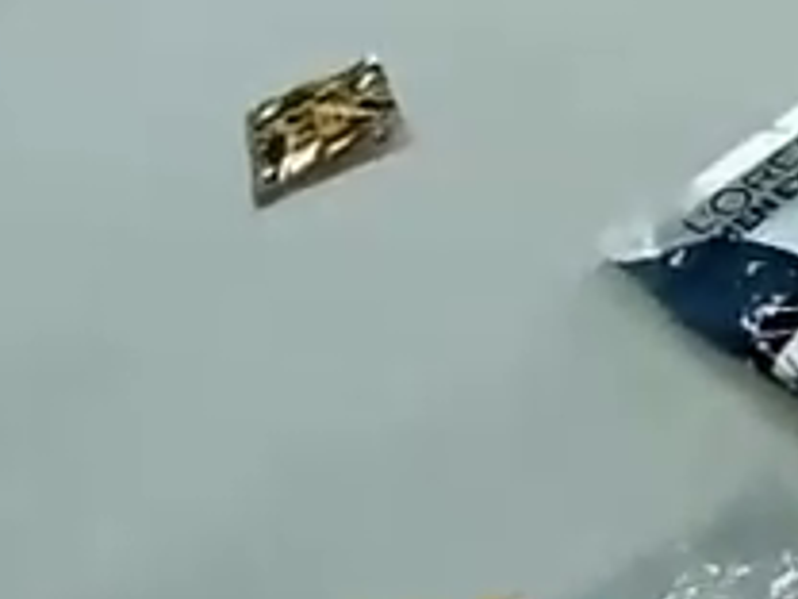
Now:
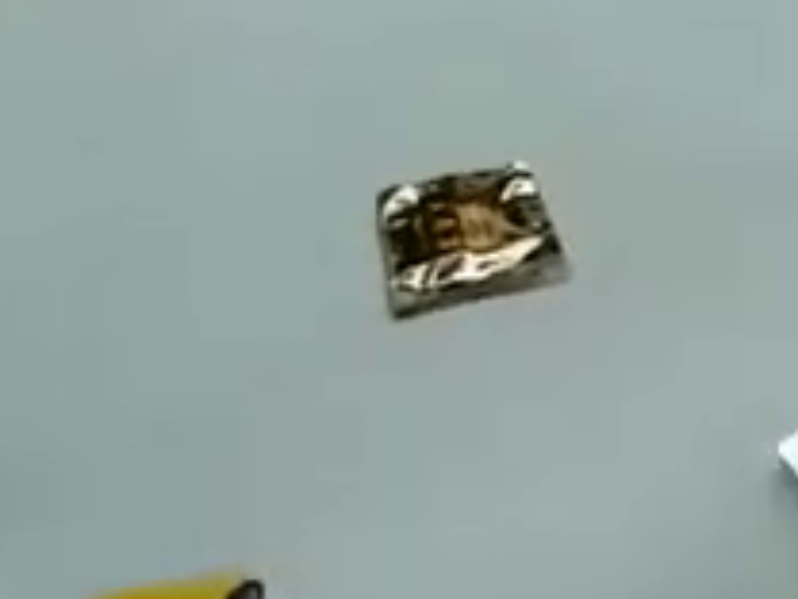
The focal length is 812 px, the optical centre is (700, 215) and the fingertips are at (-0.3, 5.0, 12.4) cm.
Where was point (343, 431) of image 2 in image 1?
[217, 315]
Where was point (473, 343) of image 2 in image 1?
[328, 215]
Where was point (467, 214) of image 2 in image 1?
[321, 110]
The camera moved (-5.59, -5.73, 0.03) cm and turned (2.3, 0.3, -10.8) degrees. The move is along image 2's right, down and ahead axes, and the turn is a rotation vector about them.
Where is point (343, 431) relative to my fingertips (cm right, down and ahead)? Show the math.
Match in image 1: (217, 315)
Lens distortion: too large to triangulate
Estimated depth ~ 23.0 cm
Right of the camera ~ -11.2 cm
Down from the camera ~ 6.8 cm
From the fingertips = (right, down, depth) - fingertips = (-11.2, 6.8, 23.0) - (-0.3, 5.0, 12.4) = (-10.9, 1.8, 10.6) cm
Between the fingers? no
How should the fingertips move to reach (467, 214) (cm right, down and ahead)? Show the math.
Match in image 1: (321, 110)
Lens distortion: too large to triangulate
Estimated depth ~ 30.3 cm
Right of the camera ~ -9.0 cm
Down from the camera ~ 0.0 cm
From the fingertips = (right, down, depth) - fingertips = (-9.0, 0.0, 30.3) - (-0.3, 5.0, 12.4) = (-8.7, -5.0, 17.9) cm
Between the fingers? no
